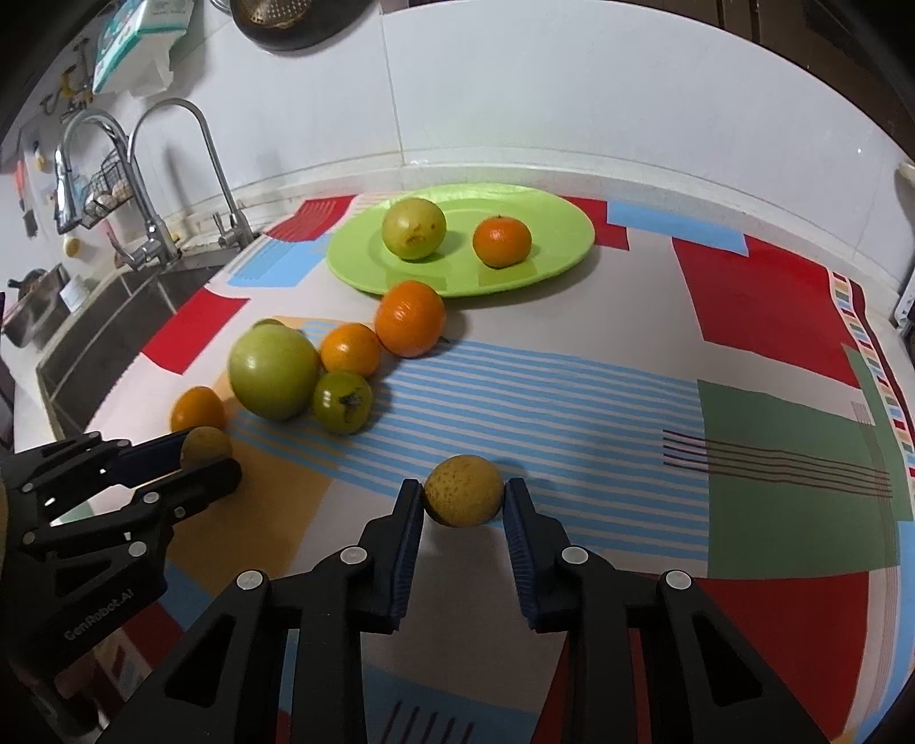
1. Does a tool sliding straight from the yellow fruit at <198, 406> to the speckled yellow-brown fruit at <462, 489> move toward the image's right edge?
yes
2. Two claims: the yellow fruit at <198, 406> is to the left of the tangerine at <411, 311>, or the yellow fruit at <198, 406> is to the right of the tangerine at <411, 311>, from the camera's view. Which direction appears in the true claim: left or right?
left
